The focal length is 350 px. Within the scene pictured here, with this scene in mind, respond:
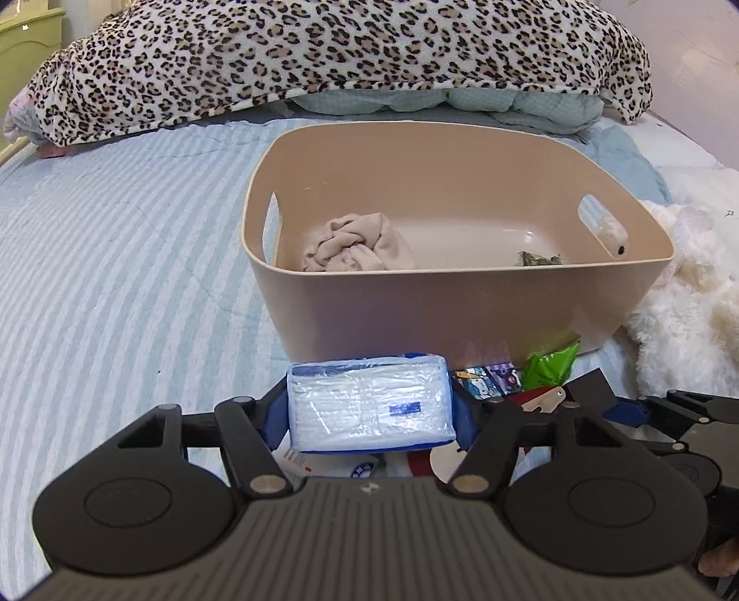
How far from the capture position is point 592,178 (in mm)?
268

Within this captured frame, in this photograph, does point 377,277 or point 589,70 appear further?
point 589,70

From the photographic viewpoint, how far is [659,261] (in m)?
0.16

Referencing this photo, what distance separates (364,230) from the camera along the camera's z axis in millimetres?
256

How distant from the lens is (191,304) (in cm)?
26.1

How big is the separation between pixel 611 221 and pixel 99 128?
2.820 ft

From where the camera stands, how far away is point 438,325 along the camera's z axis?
0.568 feet

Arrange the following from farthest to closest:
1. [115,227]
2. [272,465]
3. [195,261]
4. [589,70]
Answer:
[589,70]
[115,227]
[195,261]
[272,465]

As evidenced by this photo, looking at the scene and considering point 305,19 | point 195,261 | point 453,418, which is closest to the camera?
point 453,418

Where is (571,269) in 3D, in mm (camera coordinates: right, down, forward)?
(99, -15, 150)

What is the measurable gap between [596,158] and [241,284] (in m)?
0.69

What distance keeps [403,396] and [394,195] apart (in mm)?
250

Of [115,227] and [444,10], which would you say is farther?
[444,10]

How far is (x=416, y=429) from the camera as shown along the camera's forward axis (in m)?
0.11

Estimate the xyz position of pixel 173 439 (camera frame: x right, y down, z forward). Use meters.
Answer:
(-0.049, 0.035, 0.071)

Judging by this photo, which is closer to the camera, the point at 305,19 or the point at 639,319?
the point at 639,319

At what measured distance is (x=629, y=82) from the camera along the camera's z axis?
0.50 metres

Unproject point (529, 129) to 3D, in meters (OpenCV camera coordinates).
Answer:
(0.337, -0.362, 0.613)

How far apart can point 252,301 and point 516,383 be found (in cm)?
20.9

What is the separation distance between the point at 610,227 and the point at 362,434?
28.5cm

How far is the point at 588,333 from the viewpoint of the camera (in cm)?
21.3

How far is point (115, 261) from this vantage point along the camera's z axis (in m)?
0.28

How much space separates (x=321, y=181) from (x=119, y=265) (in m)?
0.22
